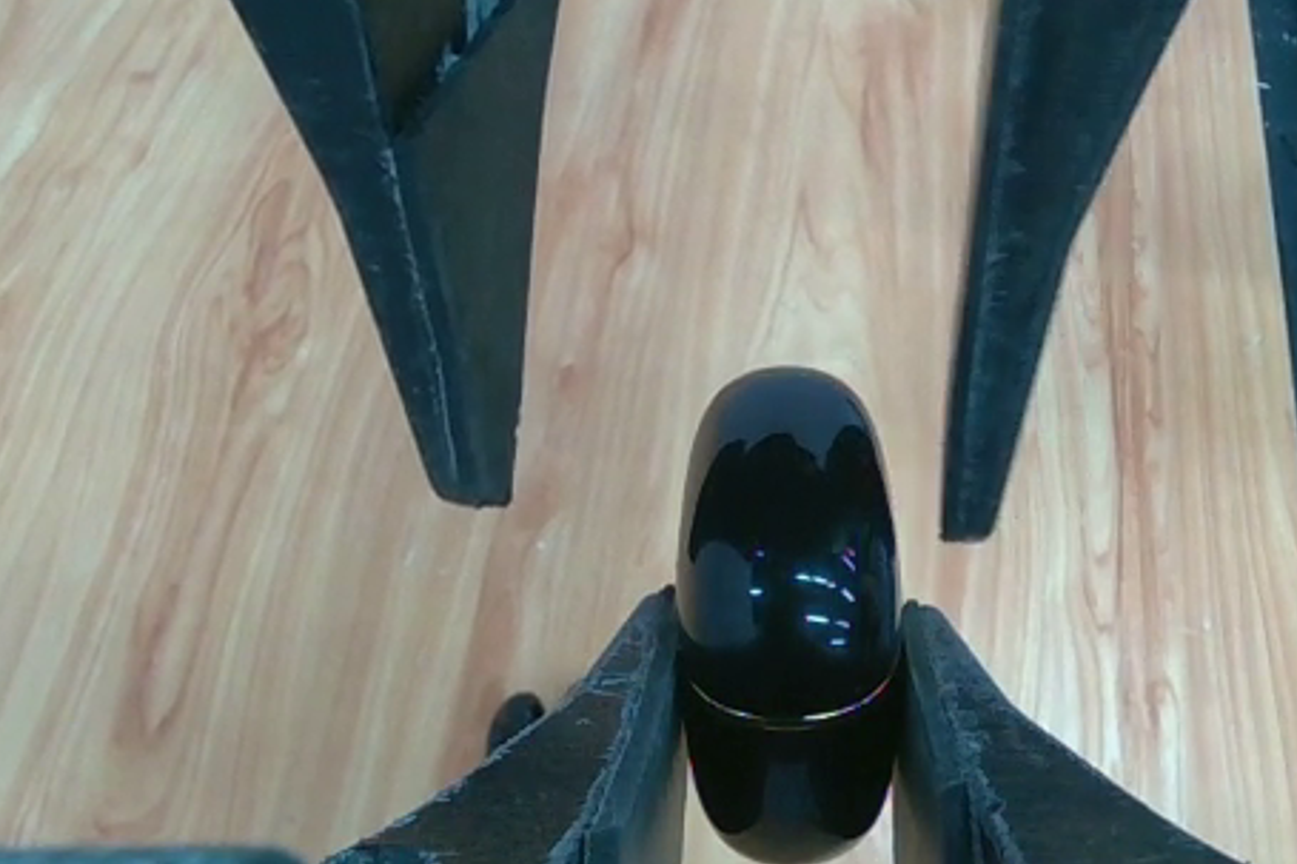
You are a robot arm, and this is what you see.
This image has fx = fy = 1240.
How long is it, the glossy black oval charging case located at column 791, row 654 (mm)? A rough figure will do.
53 mm.
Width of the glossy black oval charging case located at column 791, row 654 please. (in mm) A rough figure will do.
21 mm.
